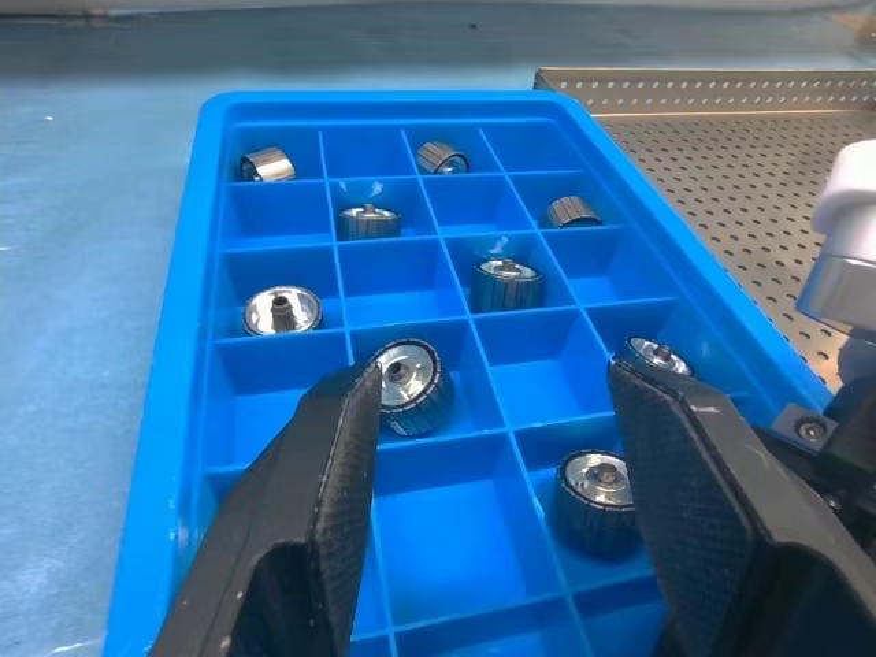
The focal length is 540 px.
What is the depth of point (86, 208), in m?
0.317
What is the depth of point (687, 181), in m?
0.398
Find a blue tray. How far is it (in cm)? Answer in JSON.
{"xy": [470, 575], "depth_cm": 17.5}
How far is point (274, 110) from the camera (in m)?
0.308
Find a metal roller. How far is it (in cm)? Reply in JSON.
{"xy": [507, 284], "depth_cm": 24.8}
